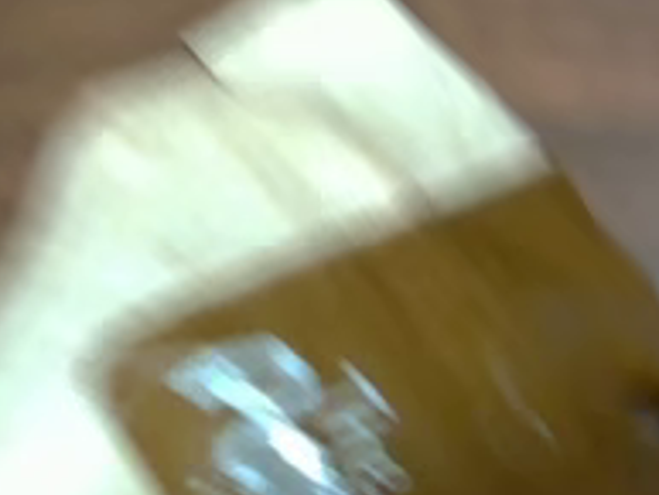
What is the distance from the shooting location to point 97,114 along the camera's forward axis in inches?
7.17

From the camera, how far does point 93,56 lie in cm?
18.7

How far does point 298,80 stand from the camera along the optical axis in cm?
17.4

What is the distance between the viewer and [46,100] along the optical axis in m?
0.186

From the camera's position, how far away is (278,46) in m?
0.178

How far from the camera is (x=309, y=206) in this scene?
0.533 ft

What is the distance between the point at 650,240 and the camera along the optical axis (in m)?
0.154

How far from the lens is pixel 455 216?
159 mm

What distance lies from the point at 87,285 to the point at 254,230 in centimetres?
2.7

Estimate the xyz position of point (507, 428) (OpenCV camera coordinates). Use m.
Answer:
(0.022, 0.023, 0.146)

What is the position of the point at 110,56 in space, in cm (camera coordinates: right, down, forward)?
(-3.7, -3.2, 18.6)

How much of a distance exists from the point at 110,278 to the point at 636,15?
0.082 metres

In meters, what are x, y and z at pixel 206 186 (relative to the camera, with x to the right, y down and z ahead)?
(-0.019, -0.009, 0.168)

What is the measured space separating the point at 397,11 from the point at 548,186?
0.037 m

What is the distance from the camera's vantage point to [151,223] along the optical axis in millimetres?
167
